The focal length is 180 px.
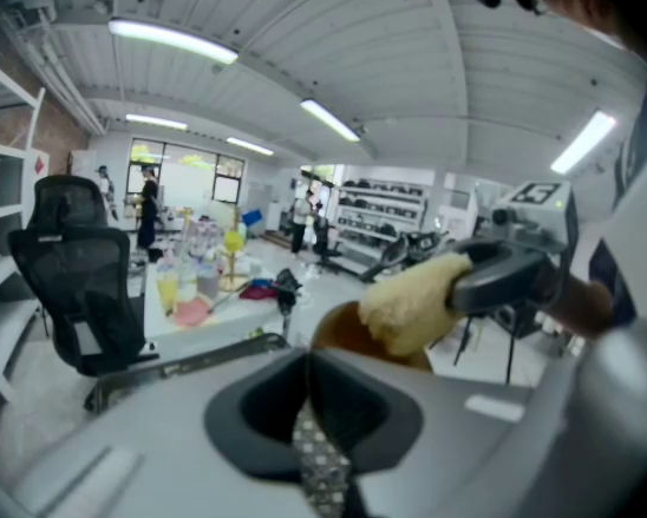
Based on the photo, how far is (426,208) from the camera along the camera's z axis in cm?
249.5

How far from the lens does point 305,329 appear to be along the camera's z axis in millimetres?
1632

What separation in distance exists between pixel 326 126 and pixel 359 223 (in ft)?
5.659

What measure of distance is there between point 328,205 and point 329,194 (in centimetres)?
27.9

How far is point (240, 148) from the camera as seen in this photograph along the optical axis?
11.434ft

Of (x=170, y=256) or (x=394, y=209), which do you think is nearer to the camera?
(x=170, y=256)

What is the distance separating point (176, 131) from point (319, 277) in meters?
4.101

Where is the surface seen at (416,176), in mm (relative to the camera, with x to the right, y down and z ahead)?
(1652, -1442, 2798)

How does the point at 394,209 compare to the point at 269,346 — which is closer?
the point at 269,346

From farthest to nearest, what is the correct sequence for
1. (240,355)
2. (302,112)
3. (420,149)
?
1. (420,149)
2. (302,112)
3. (240,355)

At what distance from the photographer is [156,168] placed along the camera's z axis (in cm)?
237.2

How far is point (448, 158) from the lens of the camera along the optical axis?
91.50 inches

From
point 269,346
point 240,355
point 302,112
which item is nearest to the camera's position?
point 240,355

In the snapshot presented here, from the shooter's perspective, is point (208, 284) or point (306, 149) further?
point (306, 149)

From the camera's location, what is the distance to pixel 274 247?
3898 millimetres

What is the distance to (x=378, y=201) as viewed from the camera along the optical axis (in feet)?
9.715

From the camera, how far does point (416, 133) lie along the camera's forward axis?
2.045m

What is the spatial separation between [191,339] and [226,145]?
4.409m

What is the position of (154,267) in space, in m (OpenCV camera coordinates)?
(-0.752, 0.039, 0.585)

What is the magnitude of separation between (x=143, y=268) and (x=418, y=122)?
12.632 feet

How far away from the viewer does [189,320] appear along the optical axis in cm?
39.2

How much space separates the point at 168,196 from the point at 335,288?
3.797 meters

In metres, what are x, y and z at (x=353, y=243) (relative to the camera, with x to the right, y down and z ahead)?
(0.568, -0.288, 3.306)
